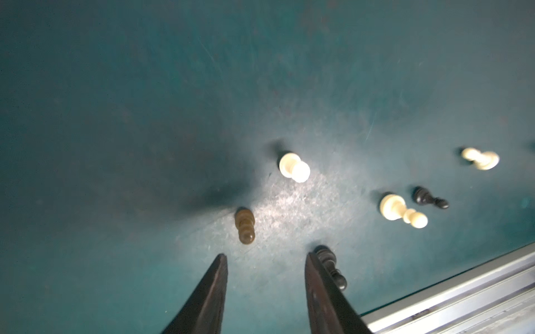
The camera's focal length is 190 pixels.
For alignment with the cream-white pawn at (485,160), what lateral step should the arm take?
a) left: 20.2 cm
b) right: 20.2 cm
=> b)
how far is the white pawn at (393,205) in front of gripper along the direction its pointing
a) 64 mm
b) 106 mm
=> a)
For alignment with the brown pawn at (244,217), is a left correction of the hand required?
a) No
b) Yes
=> b)
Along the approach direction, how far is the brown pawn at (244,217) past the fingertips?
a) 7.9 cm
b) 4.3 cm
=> b)
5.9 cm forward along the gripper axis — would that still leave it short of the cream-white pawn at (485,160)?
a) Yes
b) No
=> a)
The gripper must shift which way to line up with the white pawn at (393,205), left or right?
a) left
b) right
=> b)
